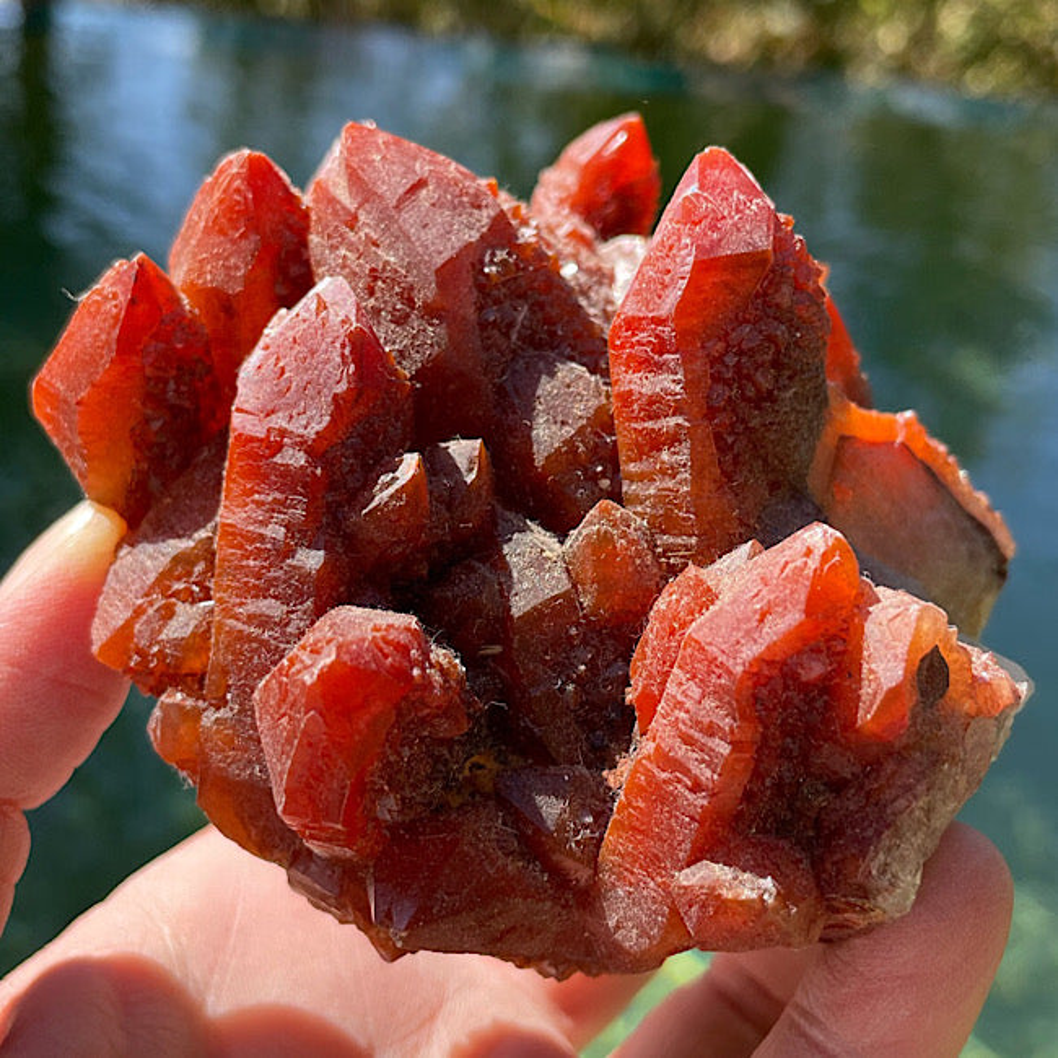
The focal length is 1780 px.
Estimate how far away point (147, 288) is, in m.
0.18
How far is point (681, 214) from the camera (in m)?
0.17
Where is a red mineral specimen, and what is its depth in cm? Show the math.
Position in the image: (507, 555)
Endpoints: (100, 287), (954, 808)
Apparent size = sqrt((954 - 100)**2 + (808 - 287)**2) = 1000 px
Physical size ~ 9.5 cm
Depth = focal length * physical size / apparent size = 1780 * 9.5 / 1000 = 16.9 cm
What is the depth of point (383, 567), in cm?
16.7
